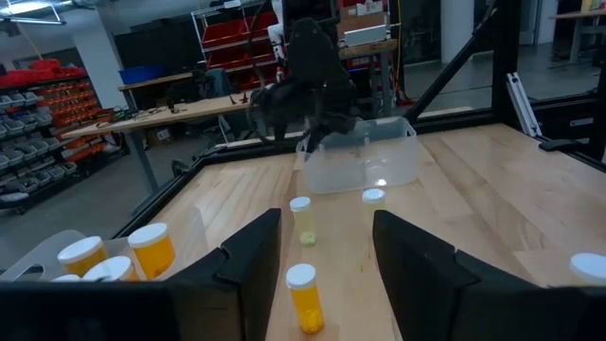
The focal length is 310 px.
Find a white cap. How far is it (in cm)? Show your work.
Position in the image: (301, 273)
Endpoints: (286, 276), (314, 276)
Span in pixels = 314 - 286 = 28 px
Actual span ≈ 2.5 cm
Distance from the camera = focal length · actual span / span in pixels = 310 · 2.5 / 28 = 27.7 cm
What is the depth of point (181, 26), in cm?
432.7
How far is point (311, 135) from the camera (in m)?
0.510
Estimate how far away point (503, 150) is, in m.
0.566
